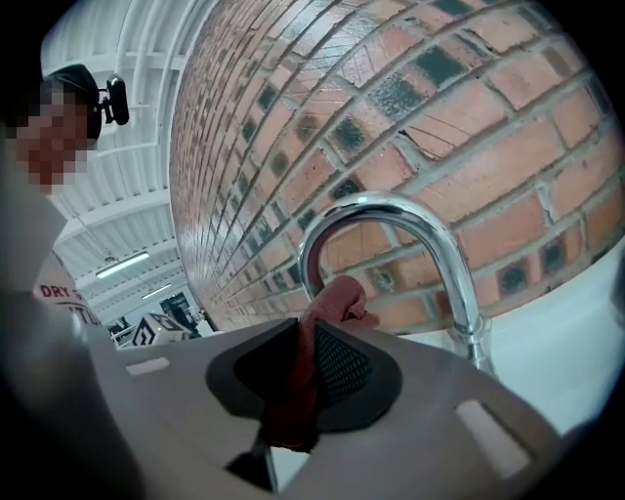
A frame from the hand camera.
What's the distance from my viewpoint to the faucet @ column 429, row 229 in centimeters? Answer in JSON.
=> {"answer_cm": 8.0}
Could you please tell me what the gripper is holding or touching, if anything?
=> A soft-looking, dark red item
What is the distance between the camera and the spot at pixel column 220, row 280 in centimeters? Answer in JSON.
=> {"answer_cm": 75.4}
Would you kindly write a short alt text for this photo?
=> Wide-angle view from a gripper beside a brick wall in a bright indoor space.
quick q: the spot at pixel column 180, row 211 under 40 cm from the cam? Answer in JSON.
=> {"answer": false}
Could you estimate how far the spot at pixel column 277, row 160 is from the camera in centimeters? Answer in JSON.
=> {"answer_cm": 22.7}
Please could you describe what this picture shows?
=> A fisheye view shows a gripper with black fingers in front of a curved chrome faucet and a brick wall, with a person whose face is blurred on the left under a white ceiling.
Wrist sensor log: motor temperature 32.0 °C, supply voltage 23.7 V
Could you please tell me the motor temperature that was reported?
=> The reported motor temperature is 32.0 °C.
